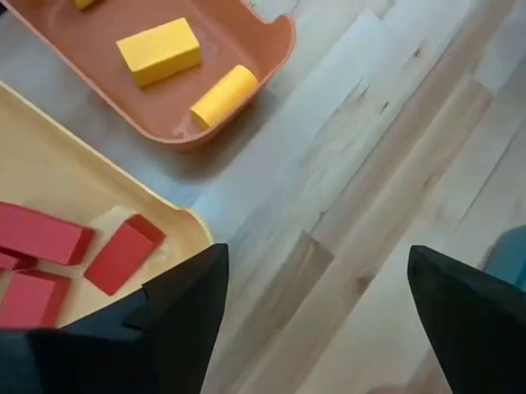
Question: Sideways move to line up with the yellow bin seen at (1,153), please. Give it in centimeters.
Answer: 24.0 left

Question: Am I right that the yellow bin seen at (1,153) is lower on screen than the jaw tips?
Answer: no

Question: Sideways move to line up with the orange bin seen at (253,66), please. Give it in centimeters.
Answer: 4.4 left

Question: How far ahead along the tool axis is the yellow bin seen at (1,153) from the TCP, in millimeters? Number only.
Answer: 179

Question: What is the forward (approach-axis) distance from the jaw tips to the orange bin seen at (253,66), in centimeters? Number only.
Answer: 25.7

